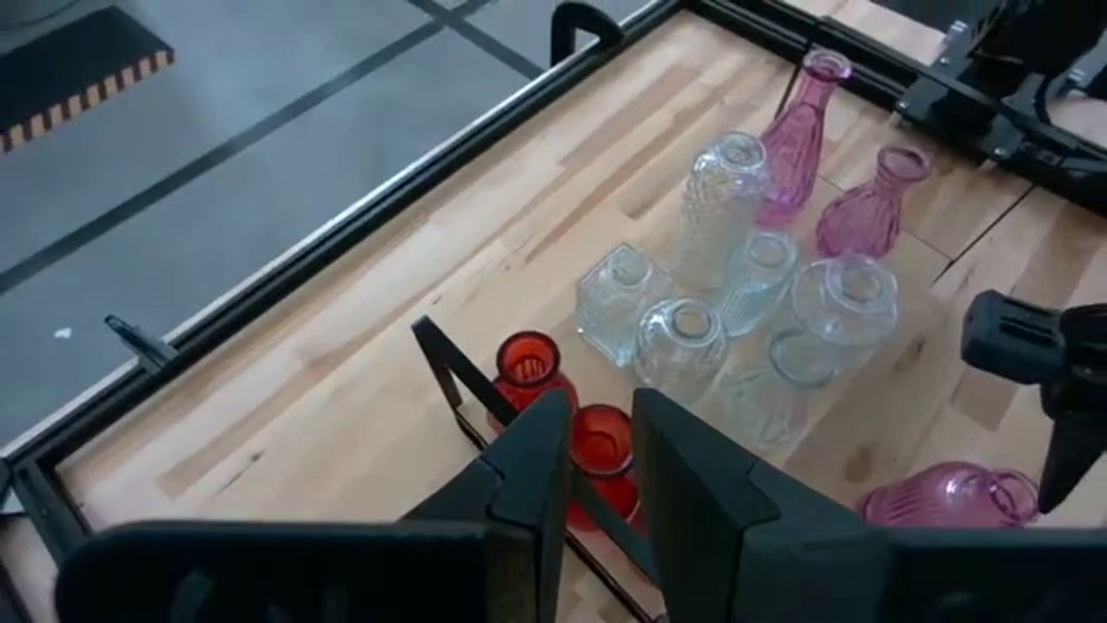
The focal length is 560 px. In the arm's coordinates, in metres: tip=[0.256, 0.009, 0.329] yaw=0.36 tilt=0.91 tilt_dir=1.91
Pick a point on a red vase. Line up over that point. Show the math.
Red vase: at (528, 355)
Going straight down, the gripper lands at: (566, 599)
Offset right in the image ≈ -0.024 m
Offset up in the image ≈ 0.113 m
Image right, in the arm's axes = (cos(yaw), sin(yaw)) = (cos(0.36), sin(0.36)) = (0.936, 0.352)
Image up, in the arm's axes = (-sin(yaw), cos(yaw)) = (-0.352, 0.936)
Move = offset right × image right + offset up × image up = -0.024 × (0.936, 0.352) + 0.113 × (-0.352, 0.936) = (-0.062, 0.097) m
New position = tip + move = (0.256, 0.009) + (-0.062, 0.097) = (0.194, 0.106) m
Distance to move = √((-0.062)² + 0.097²) = 0.115 m
Lined up before the move (within 0.02 m)? 0.115 ≥ 0.02, so no
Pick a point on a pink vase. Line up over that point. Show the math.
Pink vase: at (858, 222)
Going straight down, the gripper lands at: (566, 599)
Offset right in the image ≈ 0.230 m
Offset up in the image ≈ 0.252 m
Image right, in the arm's axes = (cos(yaw), sin(yaw)) = (cos(0.36), sin(0.36)) = (0.936, 0.352)
Image up, in the arm's axes = (-sin(yaw), cos(yaw)) = (-0.352, 0.936)
Move = offset right × image right + offset up × image up = 0.230 × (0.936, 0.352) + 0.252 × (-0.352, 0.936) = (0.127, 0.317) m
New position = tip + move = (0.256, 0.009) + (0.127, 0.317) = (0.383, 0.326) m
Distance to move = √(0.127² + 0.317²) = 0.341 m
Lined up before the move (within 0.02 m)? 0.341 ≥ 0.02, so no
